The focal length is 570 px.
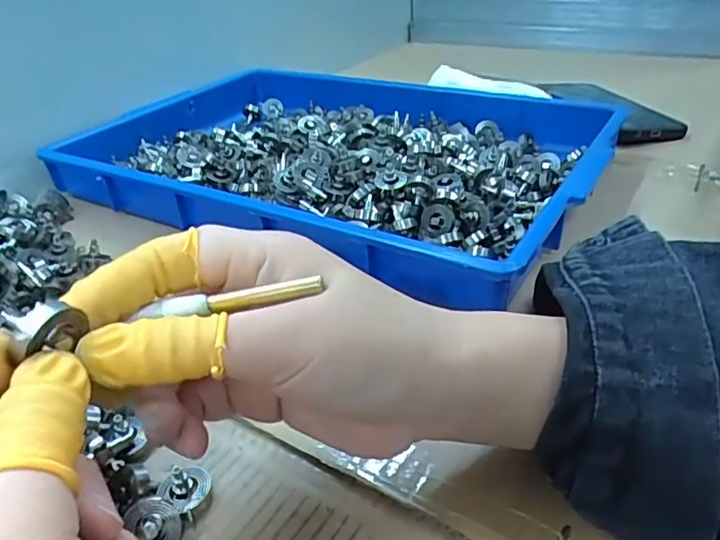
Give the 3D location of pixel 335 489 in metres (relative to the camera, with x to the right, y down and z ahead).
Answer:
(-0.010, 0.093, 0.241)

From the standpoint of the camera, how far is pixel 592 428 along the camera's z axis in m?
0.198

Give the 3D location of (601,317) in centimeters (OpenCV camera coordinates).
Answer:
(9.2, 1.8, 21.7)

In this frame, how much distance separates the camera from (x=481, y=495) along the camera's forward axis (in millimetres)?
232

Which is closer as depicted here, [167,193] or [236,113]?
[167,193]

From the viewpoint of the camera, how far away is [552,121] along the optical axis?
19.72 inches

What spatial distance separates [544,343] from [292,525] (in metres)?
0.123

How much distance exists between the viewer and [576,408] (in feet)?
0.654

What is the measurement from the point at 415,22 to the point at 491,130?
19.76 inches

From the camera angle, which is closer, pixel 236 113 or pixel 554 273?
pixel 554 273

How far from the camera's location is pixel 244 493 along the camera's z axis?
24.1cm

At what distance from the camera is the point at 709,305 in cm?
24.3

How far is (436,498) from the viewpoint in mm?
232

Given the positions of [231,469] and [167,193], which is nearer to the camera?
[231,469]

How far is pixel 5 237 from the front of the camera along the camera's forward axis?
393 millimetres

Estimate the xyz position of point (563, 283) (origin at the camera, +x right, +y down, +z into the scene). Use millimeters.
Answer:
(92, 6, 259)

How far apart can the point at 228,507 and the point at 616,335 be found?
0.169m

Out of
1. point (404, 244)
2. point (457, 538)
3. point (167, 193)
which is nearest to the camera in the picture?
point (457, 538)

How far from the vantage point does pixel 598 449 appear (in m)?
0.200

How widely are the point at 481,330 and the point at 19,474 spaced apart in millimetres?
145

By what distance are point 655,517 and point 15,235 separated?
0.412m

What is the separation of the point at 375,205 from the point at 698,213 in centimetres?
24.5

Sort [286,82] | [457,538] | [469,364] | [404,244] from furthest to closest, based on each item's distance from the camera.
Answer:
[286,82] > [404,244] > [457,538] > [469,364]
